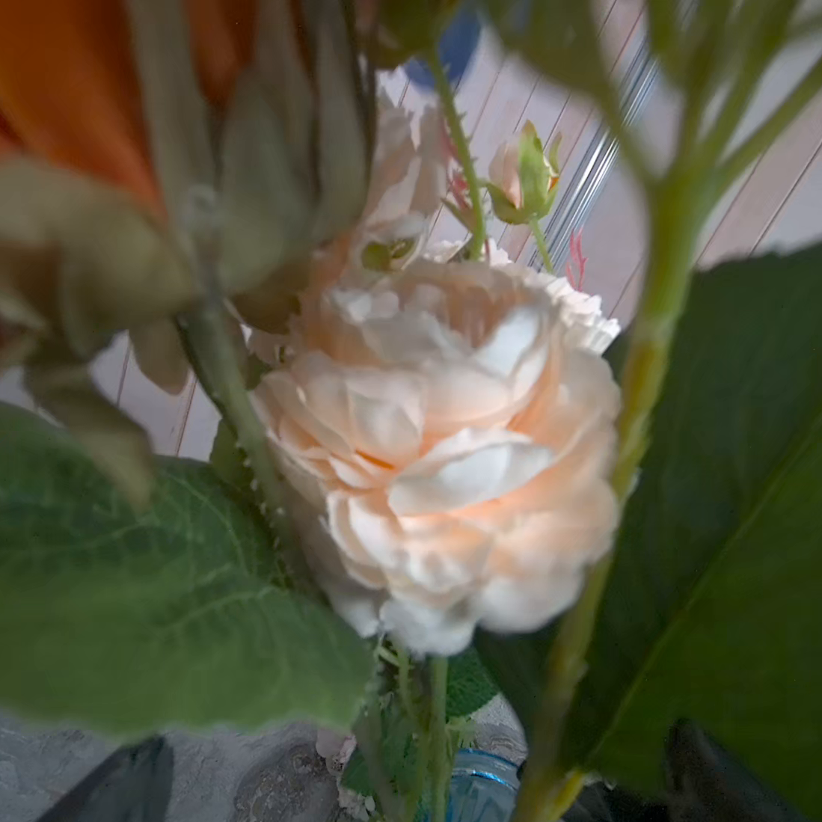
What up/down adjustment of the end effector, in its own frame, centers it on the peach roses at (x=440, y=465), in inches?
Up: 1.9 in.
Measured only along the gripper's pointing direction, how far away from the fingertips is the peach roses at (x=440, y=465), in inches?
0.7 in.
